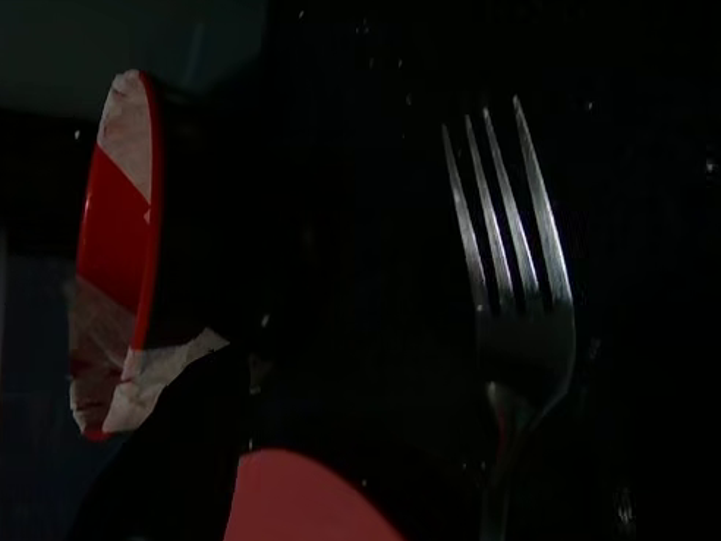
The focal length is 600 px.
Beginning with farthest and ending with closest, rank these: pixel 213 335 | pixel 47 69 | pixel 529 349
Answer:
pixel 47 69 > pixel 213 335 > pixel 529 349

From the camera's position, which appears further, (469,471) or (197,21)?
(197,21)

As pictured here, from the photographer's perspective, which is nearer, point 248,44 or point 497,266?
point 497,266

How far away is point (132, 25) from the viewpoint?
0.805 ft

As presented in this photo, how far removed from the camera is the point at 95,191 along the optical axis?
264mm

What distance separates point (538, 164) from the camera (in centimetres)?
13.5

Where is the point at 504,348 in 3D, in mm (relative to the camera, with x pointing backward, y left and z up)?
(-136, -33, -18)

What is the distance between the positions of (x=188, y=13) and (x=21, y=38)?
0.213 feet

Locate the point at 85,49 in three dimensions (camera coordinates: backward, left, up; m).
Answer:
(-0.243, 0.111, 0.089)

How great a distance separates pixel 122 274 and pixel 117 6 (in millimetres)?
113

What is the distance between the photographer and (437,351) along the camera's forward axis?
15.7 cm

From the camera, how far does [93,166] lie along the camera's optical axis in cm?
26.0

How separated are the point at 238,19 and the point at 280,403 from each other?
0.167 meters

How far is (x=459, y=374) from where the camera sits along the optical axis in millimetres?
148

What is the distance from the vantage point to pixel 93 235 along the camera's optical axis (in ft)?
0.888

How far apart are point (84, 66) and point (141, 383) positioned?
147 mm

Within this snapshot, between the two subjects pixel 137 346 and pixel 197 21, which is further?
pixel 197 21

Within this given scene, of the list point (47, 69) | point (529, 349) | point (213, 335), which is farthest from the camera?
point (47, 69)

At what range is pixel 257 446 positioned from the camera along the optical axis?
23.5 centimetres

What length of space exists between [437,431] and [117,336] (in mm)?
164

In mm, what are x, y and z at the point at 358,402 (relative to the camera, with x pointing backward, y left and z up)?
(-184, 0, -41)

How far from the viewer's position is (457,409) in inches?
5.80

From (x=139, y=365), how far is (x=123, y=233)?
4.61 inches
